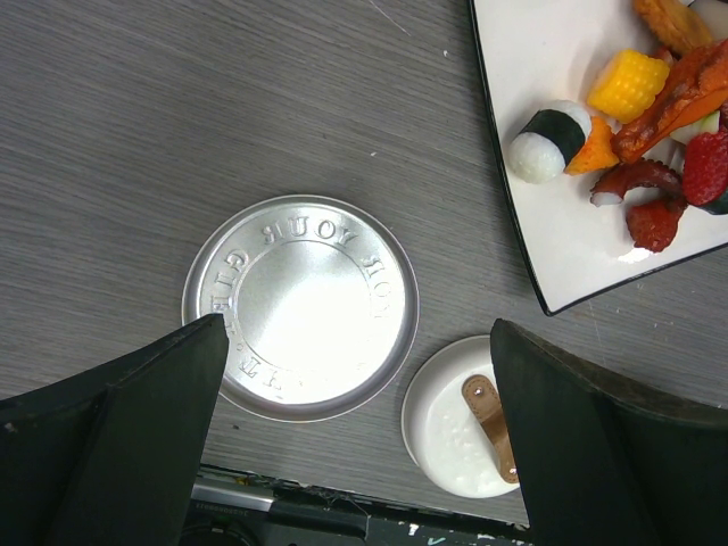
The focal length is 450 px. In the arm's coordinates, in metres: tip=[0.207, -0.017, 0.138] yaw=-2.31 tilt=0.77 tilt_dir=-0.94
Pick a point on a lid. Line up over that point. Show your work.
Lid: at (312, 284)
Going straight down, the gripper lands at: (321, 275)
Offset right in the image ≈ -0.005 m
Offset up in the image ≈ -0.006 m
Image right, in the arm's axes = (cos(yaw), sin(yaw)) = (cos(-2.31), sin(-2.31)) = (-0.674, -0.739)
Image up, in the arm's axes = (-sin(yaw), cos(yaw)) = (0.739, -0.674)
Move = offset right × image right + offset up × image up = -0.005 × (-0.674, -0.739) + (-0.006) × (0.739, -0.674) = (-0.001, 0.008) m
New position = tip + move = (0.207, -0.017) + (-0.001, 0.008) = (0.206, -0.009) m
Length of the move = √((-0.001)² + 0.008²) = 0.008 m
Already lined up (within 0.02 m)? 0.008 < 0.02, so yes
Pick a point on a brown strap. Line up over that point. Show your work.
Brown strap: at (481, 397)
Going straight down, the gripper lands at: (321, 275)
Offset right in the image ≈ 0.096 m
Offset up in the image ≈ -0.075 m
Image right, in the arm's axes = (cos(yaw), sin(yaw)) = (cos(-2.31), sin(-2.31)) = (-0.674, -0.739)
Image up, in the arm's axes = (-sin(yaw), cos(yaw)) = (0.739, -0.674)
Move = offset right × image right + offset up × image up = 0.096 × (-0.674, -0.739) + (-0.075) × (0.739, -0.674) = (-0.120, -0.020) m
New position = tip + move = (0.207, -0.017) + (-0.120, -0.020) = (0.087, -0.037) m
Length of the move = √((-0.120)² + (-0.020)²) = 0.122 m
Already lined up (within 0.02 m)? 0.122 ≥ 0.02, so no
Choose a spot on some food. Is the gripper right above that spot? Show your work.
Food: at (626, 88)
Going straight down, the gripper lands at: (321, 275)
Offset right in the image ≈ 0.166 m
Offset up in the image ≈ 0.108 m
Image right, in the arm's axes = (cos(yaw), sin(yaw)) = (cos(-2.31), sin(-2.31)) = (-0.674, -0.739)
Image up, in the arm's axes = (-sin(yaw), cos(yaw)) = (0.739, -0.674)
Move = offset right × image right + offset up × image up = 0.166 × (-0.674, -0.739) + 0.108 × (0.739, -0.674) = (-0.032, -0.195) m
New position = tip + move = (0.207, -0.017) + (-0.032, -0.195) = (0.175, -0.212) m
Length of the move = √((-0.032)² + (-0.195)²) = 0.198 m
Lined up (within 0.02 m)? 0.198 ≥ 0.02, so no
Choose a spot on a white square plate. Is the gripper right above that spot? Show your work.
White square plate: at (544, 50)
Going straight down, the gripper lands at: (321, 275)
Offset right in the image ≈ 0.129 m
Offset up in the image ≈ 0.133 m
Image right, in the arm's axes = (cos(yaw), sin(yaw)) = (cos(-2.31), sin(-2.31)) = (-0.674, -0.739)
Image up, in the arm's axes = (-sin(yaw), cos(yaw)) = (0.739, -0.674)
Move = offset right × image right + offset up × image up = 0.129 × (-0.674, -0.739) + 0.133 × (0.739, -0.674) = (0.011, -0.185) m
New position = tip + move = (0.207, -0.017) + (0.011, -0.185) = (0.218, -0.202) m
Length of the move = √(0.011² + (-0.185)²) = 0.185 m
Lined up (within 0.02 m)? 0.185 ≥ 0.02, so no
